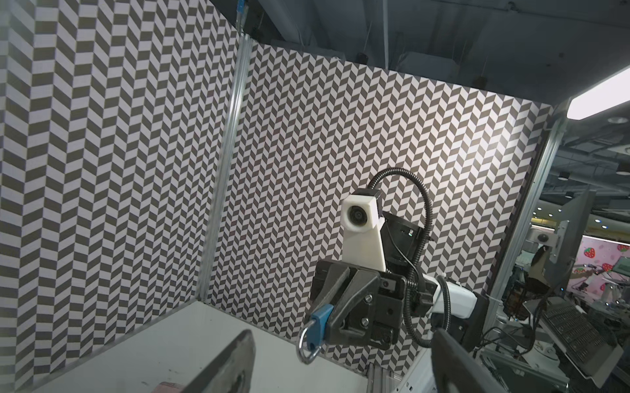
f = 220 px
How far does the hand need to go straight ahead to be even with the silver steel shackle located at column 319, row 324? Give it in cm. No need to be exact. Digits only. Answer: 4
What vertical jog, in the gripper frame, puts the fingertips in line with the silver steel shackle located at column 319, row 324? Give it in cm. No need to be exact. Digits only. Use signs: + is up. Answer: -4
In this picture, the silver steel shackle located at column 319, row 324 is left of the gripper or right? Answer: left
